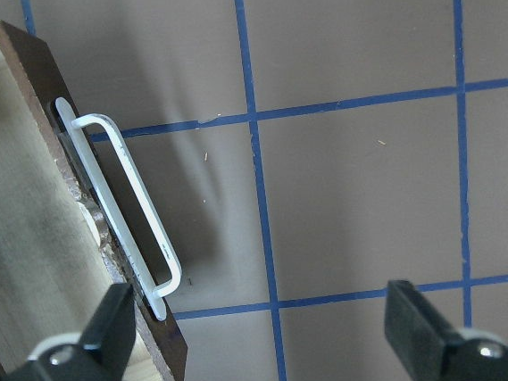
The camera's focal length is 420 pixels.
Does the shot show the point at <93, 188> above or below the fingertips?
Above.
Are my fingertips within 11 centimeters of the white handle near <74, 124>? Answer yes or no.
No.
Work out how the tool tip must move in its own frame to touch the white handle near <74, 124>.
Left by 13.8 centimeters, up by 5.3 centimeters, forward by 18.3 centimeters.
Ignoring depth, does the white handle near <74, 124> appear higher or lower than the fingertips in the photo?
Higher.
